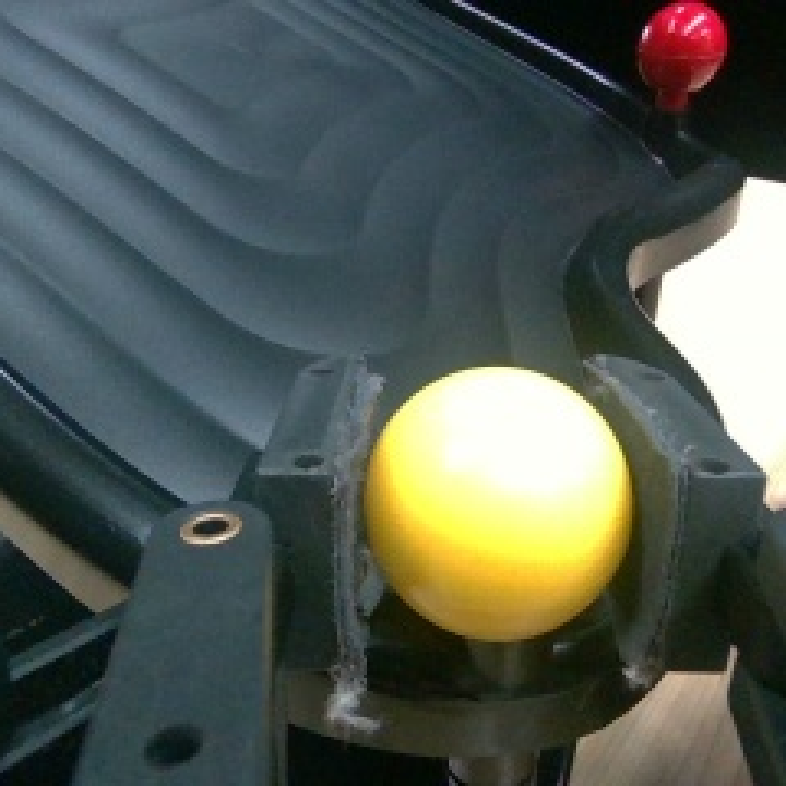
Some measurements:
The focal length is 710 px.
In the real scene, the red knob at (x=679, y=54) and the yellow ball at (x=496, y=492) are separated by 0.318m, point to point.
